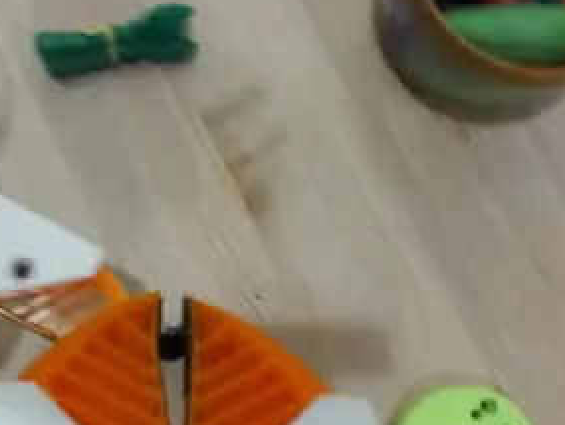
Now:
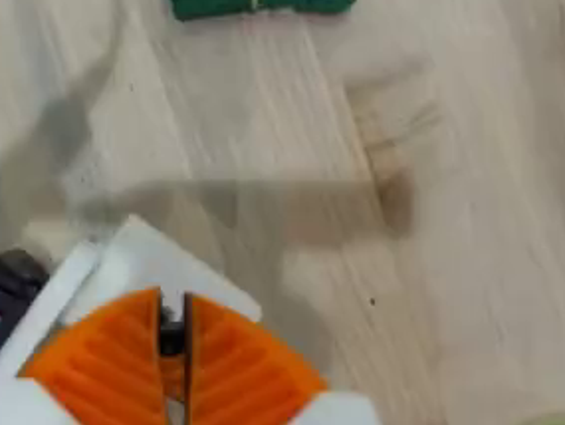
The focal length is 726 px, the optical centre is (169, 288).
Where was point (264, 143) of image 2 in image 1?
[141, 172]
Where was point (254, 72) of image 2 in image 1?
[125, 115]
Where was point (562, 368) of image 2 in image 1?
[429, 333]
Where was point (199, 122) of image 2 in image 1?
[84, 161]
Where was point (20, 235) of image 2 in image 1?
out of view
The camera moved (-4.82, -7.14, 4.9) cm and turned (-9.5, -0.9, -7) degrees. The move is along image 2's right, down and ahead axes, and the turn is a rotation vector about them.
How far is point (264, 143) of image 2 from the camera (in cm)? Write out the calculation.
Same point in image 1: (141, 172)
Lens distortion: small
With the camera's turn undone = (141, 172) rotated by (9.5, 0.9, 7) degrees = (174, 42)
Shift in y = 42 - 143 = -101 px
Pixels from centre = 42 - 288 = -246 px
Depth = (focal length * move down - pixels from centre * move ahead) / shift = (726 * (-7.14) - (-246) * 4.9) / (-101) = (-5183.64 - (-1205.4)) / (-101) = -3978.24 / (-101) = 39.4 cm
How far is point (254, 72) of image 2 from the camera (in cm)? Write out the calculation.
Same point in image 1: (125, 115)
Lens distortion: small
With the camera's turn undone = (125, 115) rotated by (9.5, 0.9, 7) degrees = (165, -22)
Shift in y = -22 - 72 = -94 px
Pixels from centre = -22 - 288 = -310 px
Depth = (focal length * move down - pixels from centre * move ahead) / shift = (726 * (-7.14) - (-310) * 4.9) / (-94) = (-5183.64 - (-1519)) / (-94) = -3664.64 / (-94) = 39.0 cm
